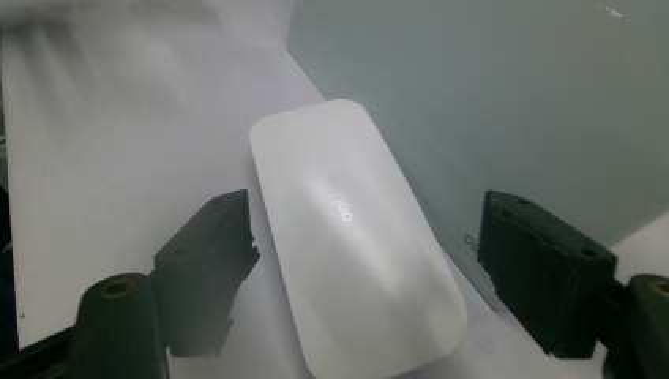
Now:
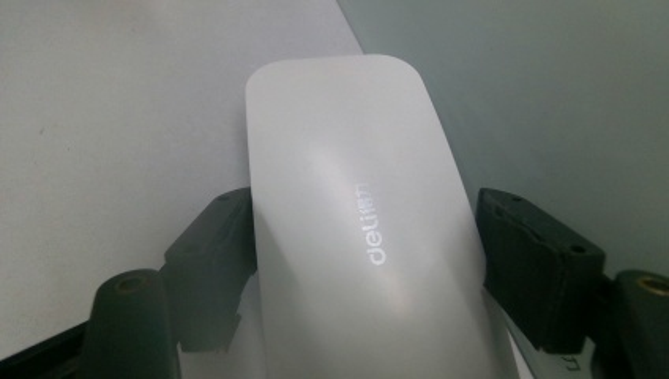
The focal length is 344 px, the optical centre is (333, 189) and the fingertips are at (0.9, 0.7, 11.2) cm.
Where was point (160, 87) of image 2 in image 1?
[188, 147]
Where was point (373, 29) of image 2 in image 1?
[331, 82]
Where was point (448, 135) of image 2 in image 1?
[396, 155]
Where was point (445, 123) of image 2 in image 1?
[393, 146]
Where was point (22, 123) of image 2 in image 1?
[98, 186]
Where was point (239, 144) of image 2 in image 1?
[250, 177]
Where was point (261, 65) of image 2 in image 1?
[257, 119]
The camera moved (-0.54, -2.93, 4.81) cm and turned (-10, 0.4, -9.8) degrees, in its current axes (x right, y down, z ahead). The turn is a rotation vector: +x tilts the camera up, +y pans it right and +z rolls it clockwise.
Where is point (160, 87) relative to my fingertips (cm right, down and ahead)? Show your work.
Same point in image 1: (188, 147)
Lens distortion: small
Without the rotation = (188, 147) rotated by (10, -0.4, 9.8) degrees = (194, 58)
Shift in x = 194 − 160 = 34 px
Pixels from centre = 194 − 333 = -139 px
Depth = (focal length × move right − pixels from centre × move ahead) ÷ shift = (344 × (-0.54) − (-139) × 4.81) ÷ 34 = (-185.76 − (-668.59)) ÷ 34 = 482.83 ÷ 34 = 14.2 cm
Right of the camera = (x − centre x) × depth ÷ focal length = (160 − 333) × 14.2 ÷ 344 = -7.1 cm
Down from the camera = (y − centre y) × depth ÷ focal length = (87 − 189) × 14.2 ÷ 344 = -4.2 cm
Offset = (right, down, depth) − fingertips = (-7.1, -4.2, 14.2) − (0.9, 0.7, 11.2) = (-8.0, -4.9, 3.0) cm
Is that point where the fingertips would close? no
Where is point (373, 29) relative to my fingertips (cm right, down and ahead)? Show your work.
Same point in image 1: (331, 82)
Lens distortion: small
Without the rotation = (331, 82) rotated by (10, -0.4, 9.8) degrees = (353, 13)
Shift in x = 353 − 373 = -20 px
Pixels from centre = 353 − 333 = 20 px
Depth = (focal length × move right − pixels from centre × move ahead) ÷ shift = (344 × (-0.54) − 20 × 4.81) ÷ (-20) = (-185.76 − 96.2) ÷ (-20) = -281.96 ÷ (-20) = 14.1 cm
Right of the camera = (x − centre x) × depth ÷ focal length = (373 − 333) × 14.1 ÷ 344 = 1.6 cm
Down from the camera = (y − centre y) × depth ÷ focal length = (29 − 189) × 14.1 ÷ 344 = -6.6 cm
Offset = (right, down, depth) − fingertips = (1.6, -6.6, 14.1) − (0.9, 0.7, 11.2) = (0.7, -7.3, 2.9) cm
Is that point where the fingertips would close? no
